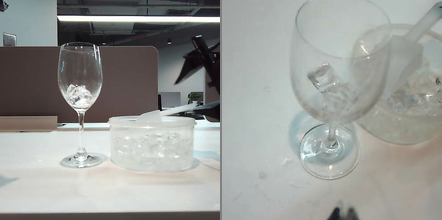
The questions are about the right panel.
Question: how far sideways is the shovel at [406, 51] from the tool tip
(a) right: 5 cm (b) left: 5 cm
Answer: a

Question: If the hand keeps moving straight where it points, how far until the fingertips are level with the shovel at [406, 51]?
(a) 21 cm (b) 31 cm (c) 45 cm (d) 15 cm
Answer: b

